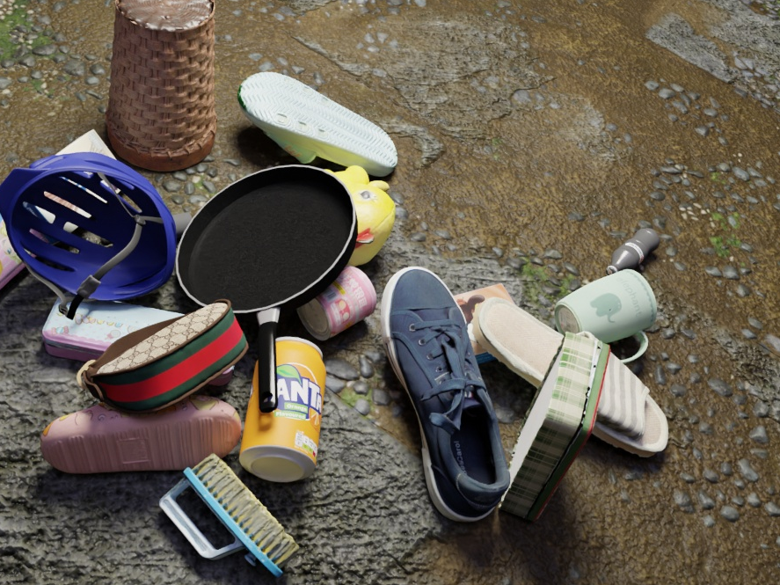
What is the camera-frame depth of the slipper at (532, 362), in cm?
94.9
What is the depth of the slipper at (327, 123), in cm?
113.9
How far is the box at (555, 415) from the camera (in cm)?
83.1
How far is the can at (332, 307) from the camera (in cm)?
96.7
